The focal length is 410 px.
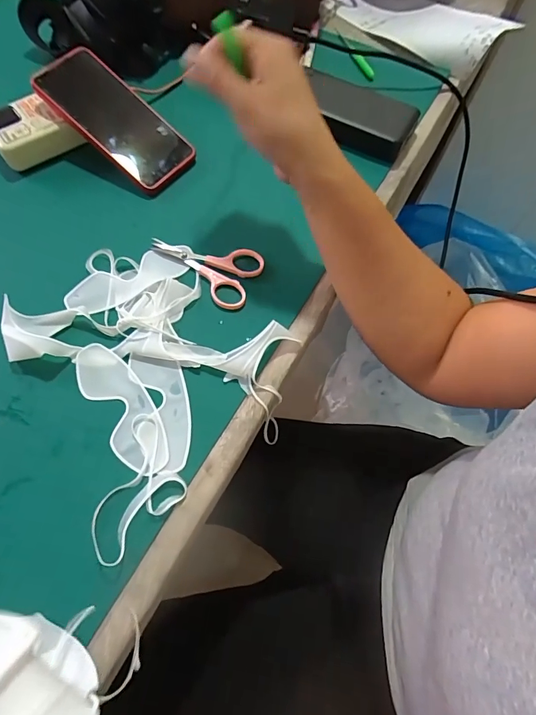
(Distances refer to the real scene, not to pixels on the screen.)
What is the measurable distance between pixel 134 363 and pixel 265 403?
0.120 m

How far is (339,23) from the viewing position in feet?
1.994

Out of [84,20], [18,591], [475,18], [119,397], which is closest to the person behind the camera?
[18,591]

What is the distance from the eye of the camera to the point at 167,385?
35.0 cm

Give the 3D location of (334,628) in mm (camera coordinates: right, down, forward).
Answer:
(72, 296, 440)

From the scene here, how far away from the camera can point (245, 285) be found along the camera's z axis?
1.297 feet

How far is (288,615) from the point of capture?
0.452 metres

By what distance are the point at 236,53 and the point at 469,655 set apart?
1.380 ft

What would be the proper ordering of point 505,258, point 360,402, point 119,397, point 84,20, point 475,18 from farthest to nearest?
point 505,258 > point 360,402 > point 475,18 > point 84,20 > point 119,397

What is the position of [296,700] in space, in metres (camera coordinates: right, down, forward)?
(0.027, 0.333, 0.387)

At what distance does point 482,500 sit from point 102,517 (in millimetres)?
263

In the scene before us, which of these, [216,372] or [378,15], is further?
[378,15]

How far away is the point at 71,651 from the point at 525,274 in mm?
1152

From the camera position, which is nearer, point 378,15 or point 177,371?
point 177,371

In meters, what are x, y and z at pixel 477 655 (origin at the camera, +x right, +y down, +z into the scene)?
(0.112, 0.159, 0.218)

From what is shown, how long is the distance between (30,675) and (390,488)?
436mm

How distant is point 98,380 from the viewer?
347 millimetres

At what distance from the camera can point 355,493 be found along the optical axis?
521 millimetres

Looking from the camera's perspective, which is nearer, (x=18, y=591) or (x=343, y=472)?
(x=18, y=591)

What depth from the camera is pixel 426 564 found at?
33.4cm

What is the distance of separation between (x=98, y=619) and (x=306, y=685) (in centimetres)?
25.0

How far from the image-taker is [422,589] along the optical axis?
1.073ft

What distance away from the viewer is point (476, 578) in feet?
0.790
